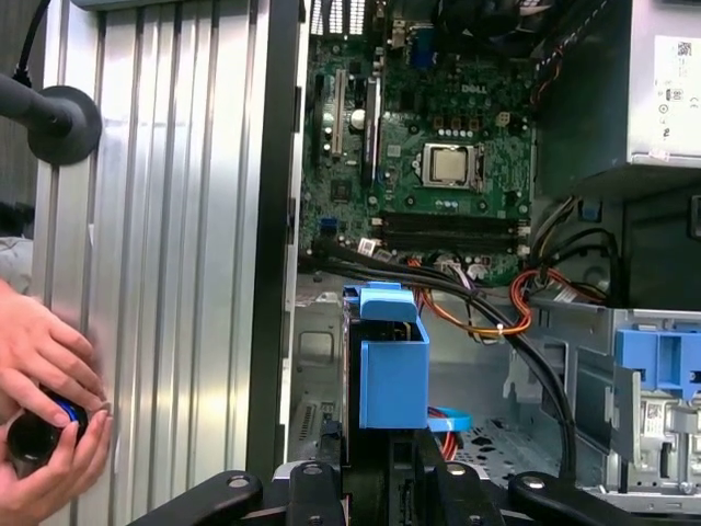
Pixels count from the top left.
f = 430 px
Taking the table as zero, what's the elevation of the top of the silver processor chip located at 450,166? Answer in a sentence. It reaches 19 mm.
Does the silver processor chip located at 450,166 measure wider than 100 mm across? no
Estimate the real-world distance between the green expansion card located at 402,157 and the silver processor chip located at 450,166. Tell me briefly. Around 50 mm.
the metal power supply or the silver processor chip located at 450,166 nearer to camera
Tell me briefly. Looks like the metal power supply.
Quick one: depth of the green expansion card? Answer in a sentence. It's roughly 444 mm from the lens.
